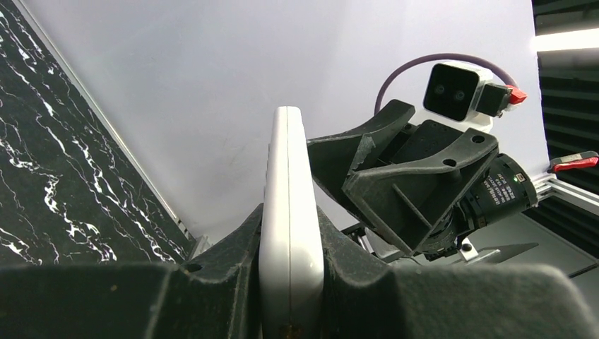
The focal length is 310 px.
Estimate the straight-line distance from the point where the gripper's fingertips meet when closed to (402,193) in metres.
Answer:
0.084

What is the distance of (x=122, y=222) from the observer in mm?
581

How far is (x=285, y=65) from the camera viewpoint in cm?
69.4

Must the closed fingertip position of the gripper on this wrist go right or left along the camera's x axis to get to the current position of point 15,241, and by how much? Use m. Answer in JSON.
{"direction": "left", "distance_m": 0.353}

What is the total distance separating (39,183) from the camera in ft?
1.490

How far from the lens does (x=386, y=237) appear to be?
0.207 meters

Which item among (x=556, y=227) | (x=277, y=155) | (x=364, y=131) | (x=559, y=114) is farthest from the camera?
(x=556, y=227)

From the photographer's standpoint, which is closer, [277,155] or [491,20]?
[277,155]

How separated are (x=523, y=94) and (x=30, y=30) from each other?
2.644ft

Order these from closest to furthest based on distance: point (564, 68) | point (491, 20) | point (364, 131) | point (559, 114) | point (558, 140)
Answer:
point (364, 131) < point (491, 20) < point (564, 68) < point (559, 114) < point (558, 140)

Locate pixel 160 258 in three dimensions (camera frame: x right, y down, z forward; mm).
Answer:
(-279, 179, 635)

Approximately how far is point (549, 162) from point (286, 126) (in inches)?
38.40

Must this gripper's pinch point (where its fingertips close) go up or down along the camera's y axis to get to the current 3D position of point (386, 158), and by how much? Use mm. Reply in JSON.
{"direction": "up", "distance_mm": 29}

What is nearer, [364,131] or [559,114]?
[364,131]

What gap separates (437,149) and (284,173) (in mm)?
169

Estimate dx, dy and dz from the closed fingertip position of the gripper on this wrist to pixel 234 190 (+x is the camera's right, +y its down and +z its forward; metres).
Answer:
(-0.155, 0.029, 0.654)

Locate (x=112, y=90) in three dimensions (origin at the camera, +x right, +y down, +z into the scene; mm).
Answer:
(-427, -192, 712)

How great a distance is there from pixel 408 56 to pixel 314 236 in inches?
28.15

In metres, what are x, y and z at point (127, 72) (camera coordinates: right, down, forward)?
(-0.385, -0.231, 0.699)

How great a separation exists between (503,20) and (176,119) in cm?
77.7

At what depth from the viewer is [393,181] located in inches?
7.09

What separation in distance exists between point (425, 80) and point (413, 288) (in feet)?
2.514

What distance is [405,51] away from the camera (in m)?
0.683

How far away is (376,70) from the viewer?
698 millimetres

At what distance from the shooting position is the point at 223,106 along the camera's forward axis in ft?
2.386

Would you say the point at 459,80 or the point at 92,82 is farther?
the point at 92,82

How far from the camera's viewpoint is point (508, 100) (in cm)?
23.8
